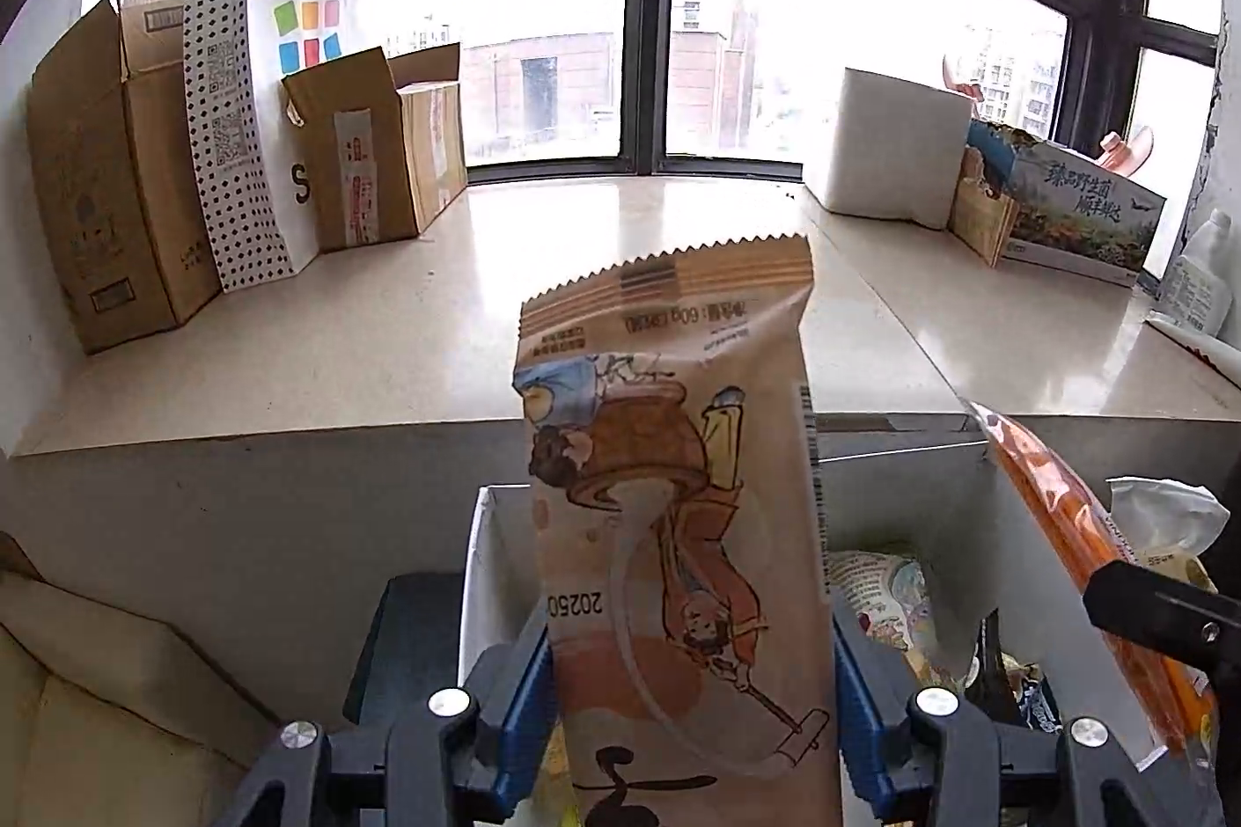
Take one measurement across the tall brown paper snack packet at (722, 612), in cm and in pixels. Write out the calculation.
Real span ≈ 5.3 cm
Edge pixels: (549, 628), (829, 603)
Apparent span = √((829 - 549)² + (628 - 603)²) = 281 px
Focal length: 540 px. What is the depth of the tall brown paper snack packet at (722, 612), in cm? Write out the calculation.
Distance = focal length × real span / apparent span = 540 × 5.3 / 281 = 10.2 cm
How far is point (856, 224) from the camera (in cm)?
55.4
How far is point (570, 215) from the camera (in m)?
0.522
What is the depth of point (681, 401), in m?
0.104
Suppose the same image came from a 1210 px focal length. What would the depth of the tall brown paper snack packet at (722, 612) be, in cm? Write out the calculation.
Distance = focal length × real span / apparent span = 1210 × 5.3 / 281 = 22.8 cm
